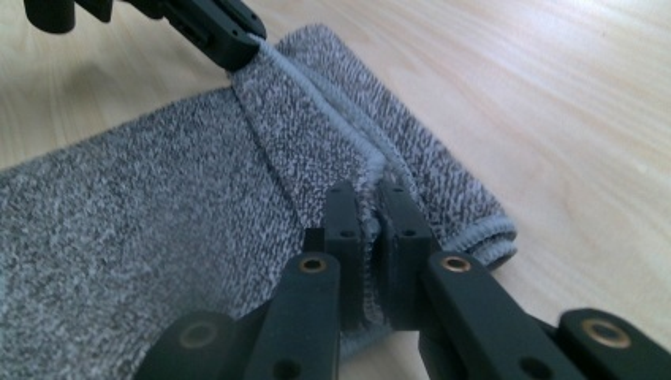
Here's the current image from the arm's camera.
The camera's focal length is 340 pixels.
[request] Distance of the surface at <426, 152> from the lens? Tell me briefly.
[reply] Depth: 10.4 cm.
[request] Distance of the surface at <130, 273> from the lens? Tell me briefly.
[reply] Depth: 10.9 cm.
[request] Distance of the surface at <473, 38> from the lens? Tell me briefly.
[reply] Depth: 18.9 cm.
[request] Distance of the surface at <644, 258> from the lens? Tell me briefly.
[reply] Depth: 11.3 cm.
[request] Distance of the surface at <178, 249> from the lens? Tell me briefly.
[reply] Depth: 11.5 cm.
[request] Distance of the surface at <147, 304> from the lens? Tell me briefly.
[reply] Depth: 10.1 cm.
